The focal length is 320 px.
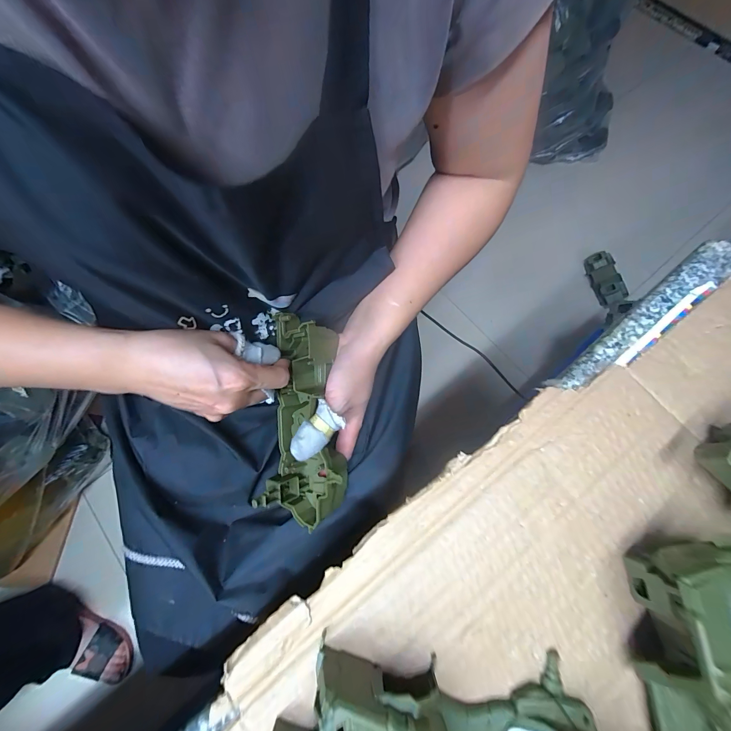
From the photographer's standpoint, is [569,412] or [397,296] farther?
[397,296]

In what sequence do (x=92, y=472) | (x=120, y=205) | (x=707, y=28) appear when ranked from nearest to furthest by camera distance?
(x=120, y=205)
(x=92, y=472)
(x=707, y=28)

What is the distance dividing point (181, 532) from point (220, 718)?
0.522ft

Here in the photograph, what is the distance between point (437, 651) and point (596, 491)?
0.450ft

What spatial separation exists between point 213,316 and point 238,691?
0.767 feet

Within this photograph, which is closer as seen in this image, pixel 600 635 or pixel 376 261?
pixel 600 635

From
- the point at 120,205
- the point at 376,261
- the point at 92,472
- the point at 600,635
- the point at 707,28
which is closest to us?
the point at 120,205

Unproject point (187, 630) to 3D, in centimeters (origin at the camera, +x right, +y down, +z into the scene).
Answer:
(-17.8, 26.5, 31.6)

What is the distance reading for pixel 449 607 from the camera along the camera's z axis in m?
0.184

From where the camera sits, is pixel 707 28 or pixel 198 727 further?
pixel 707 28

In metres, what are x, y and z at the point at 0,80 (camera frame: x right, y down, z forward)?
(-0.140, -0.109, 0.121)

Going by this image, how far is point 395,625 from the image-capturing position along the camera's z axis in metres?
0.182

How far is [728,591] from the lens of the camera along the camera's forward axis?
142 mm

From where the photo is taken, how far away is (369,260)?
27.3cm

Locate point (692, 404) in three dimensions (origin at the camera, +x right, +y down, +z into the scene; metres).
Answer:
(0.227, 0.027, 0.219)

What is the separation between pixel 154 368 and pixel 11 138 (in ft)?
0.420

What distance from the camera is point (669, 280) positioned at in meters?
0.260

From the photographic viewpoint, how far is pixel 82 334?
0.668 ft

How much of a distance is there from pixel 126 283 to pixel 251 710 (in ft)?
0.830

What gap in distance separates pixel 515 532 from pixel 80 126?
30.5cm

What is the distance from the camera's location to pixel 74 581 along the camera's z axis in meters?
0.793

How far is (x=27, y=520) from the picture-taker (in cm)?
73.9

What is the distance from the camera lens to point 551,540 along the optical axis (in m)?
0.195
